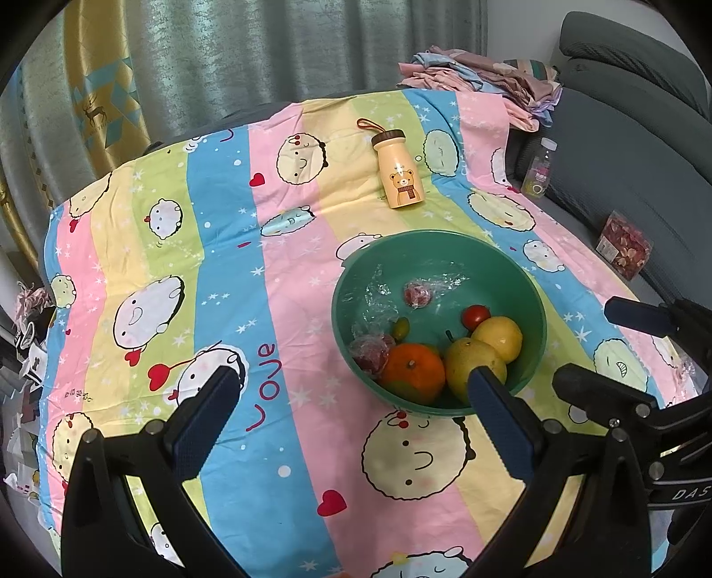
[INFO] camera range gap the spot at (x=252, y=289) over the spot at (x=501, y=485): 194 millimetres.
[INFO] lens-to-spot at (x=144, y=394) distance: 260 millimetres.
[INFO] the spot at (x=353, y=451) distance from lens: 224 millimetres.
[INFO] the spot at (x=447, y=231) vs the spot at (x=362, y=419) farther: The spot at (x=447, y=231).
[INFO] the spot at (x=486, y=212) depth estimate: 480 millimetres.
